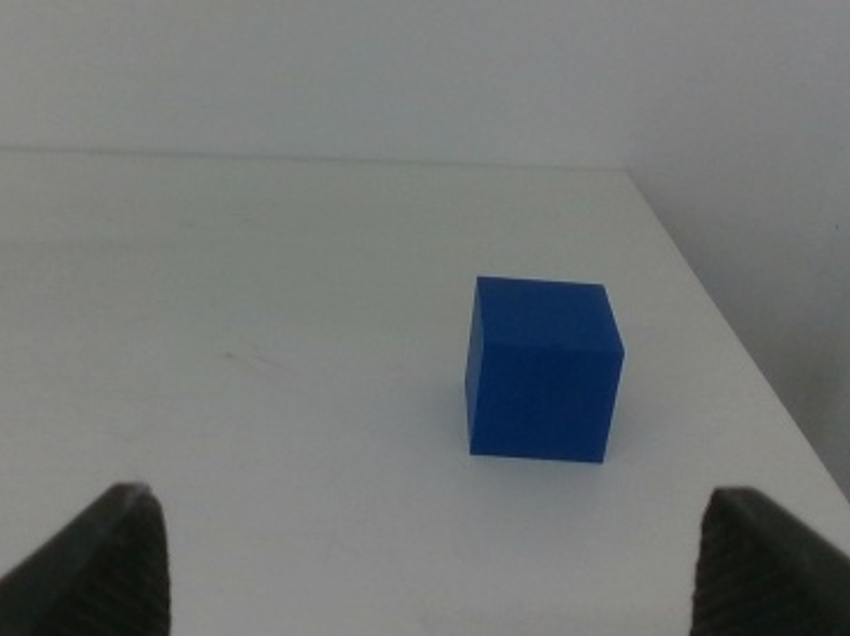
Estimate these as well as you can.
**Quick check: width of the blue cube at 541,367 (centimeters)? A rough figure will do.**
5 cm

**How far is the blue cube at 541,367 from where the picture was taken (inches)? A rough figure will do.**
15 in

